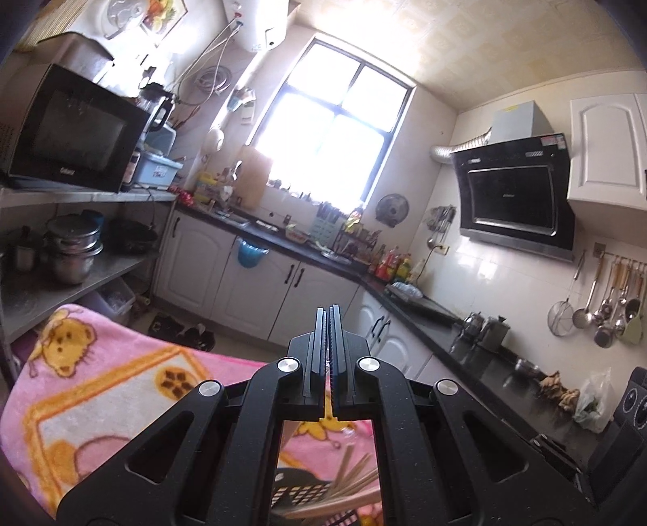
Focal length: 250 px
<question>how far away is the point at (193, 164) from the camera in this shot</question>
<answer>146.8 cm</answer>
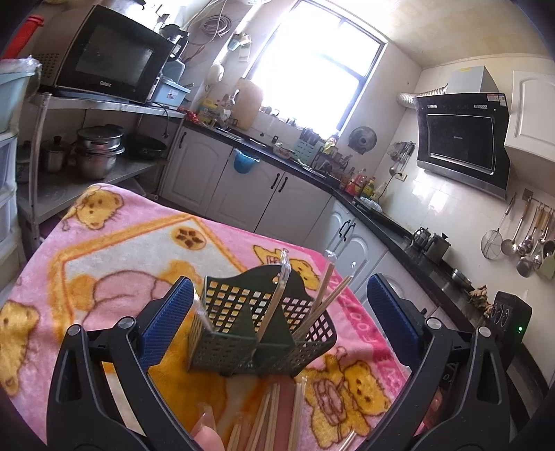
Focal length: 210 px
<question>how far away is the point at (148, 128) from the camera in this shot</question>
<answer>129.0 cm</answer>
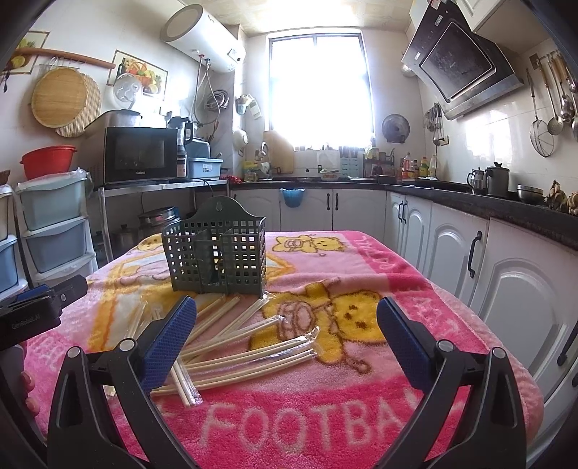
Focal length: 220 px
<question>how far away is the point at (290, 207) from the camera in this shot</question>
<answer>169.6 cm</answer>
